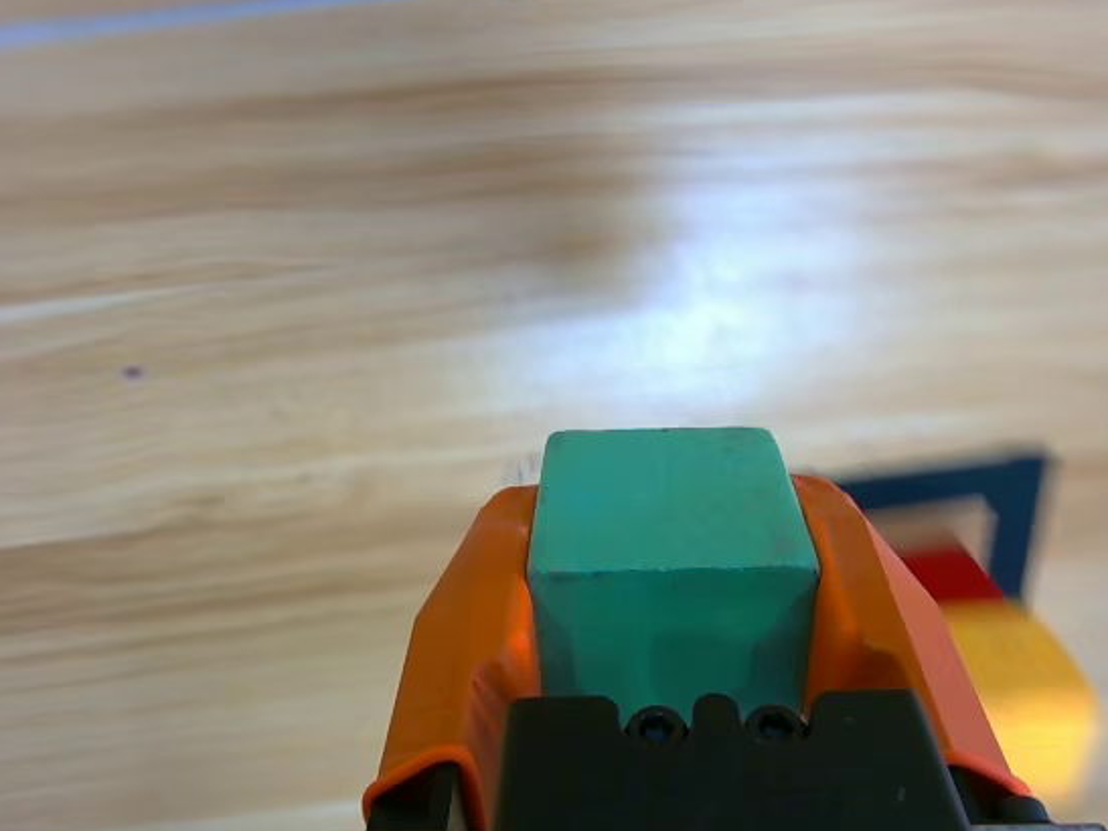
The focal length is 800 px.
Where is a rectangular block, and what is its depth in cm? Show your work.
Pixel: (675, 570)
Opposite edges: (529, 576), (817, 570)
Span in pixels = sqrt((817 - 529)^2 + (576 - 570)^2) = 288 px
Actual span: about 4.0 cm
Distance from the camera = focal length * actual span / span in pixels = 800 * 4.0 / 288 = 11.1 cm
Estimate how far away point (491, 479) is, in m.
0.26
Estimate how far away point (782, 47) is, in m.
0.21
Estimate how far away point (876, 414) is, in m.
0.26
